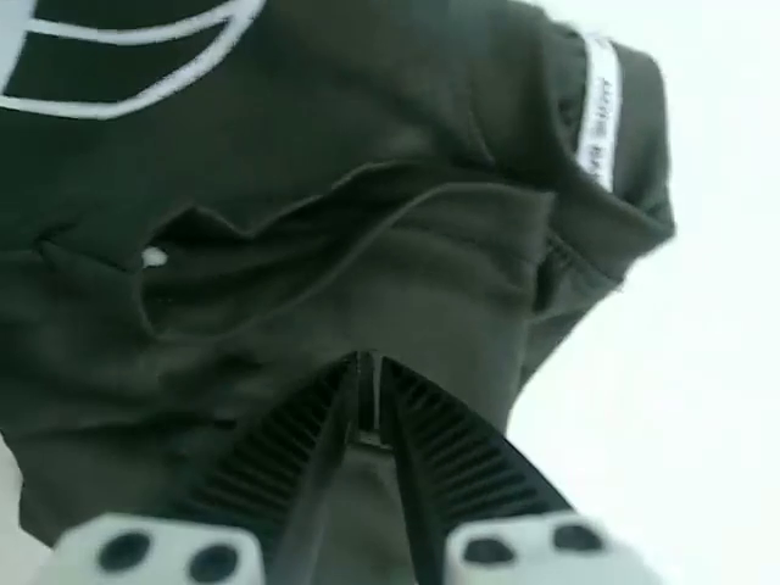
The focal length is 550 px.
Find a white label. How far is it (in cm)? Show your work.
Pixel: (596, 110)
Endpoints: (596, 181), (604, 37)
Size in pixels = √((604 - 596)² + (181 - 37)²) = 144 px
Real size ≈ 3.4 cm
Distance from the camera = focal length · real size / size in pixels = 550 · 3.4 / 144 = 13.0 cm
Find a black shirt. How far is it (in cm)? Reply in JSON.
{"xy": [305, 232], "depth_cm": 14.4}
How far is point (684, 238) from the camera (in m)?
0.165
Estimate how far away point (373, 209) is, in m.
0.140
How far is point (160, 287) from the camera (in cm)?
14.3
